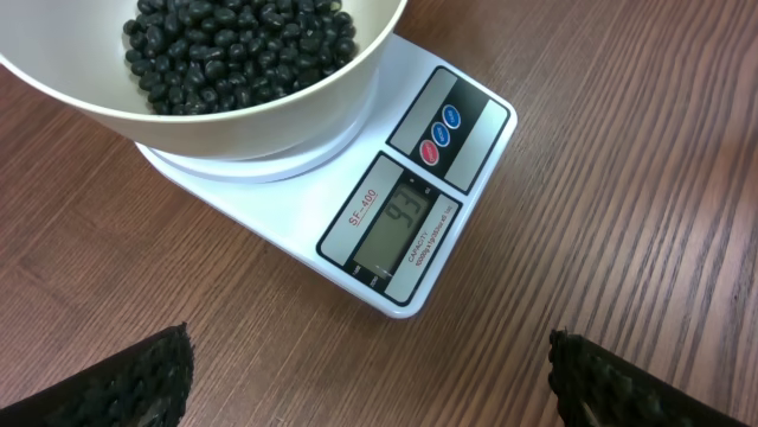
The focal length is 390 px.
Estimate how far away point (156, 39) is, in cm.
18.7
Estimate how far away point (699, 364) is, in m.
0.22
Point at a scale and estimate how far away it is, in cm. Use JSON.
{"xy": [361, 199], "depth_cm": 20.8}
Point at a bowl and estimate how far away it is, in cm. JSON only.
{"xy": [64, 43], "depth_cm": 17.1}
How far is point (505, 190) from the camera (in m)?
0.24
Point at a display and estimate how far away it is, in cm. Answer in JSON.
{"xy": [404, 214], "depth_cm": 21.1}
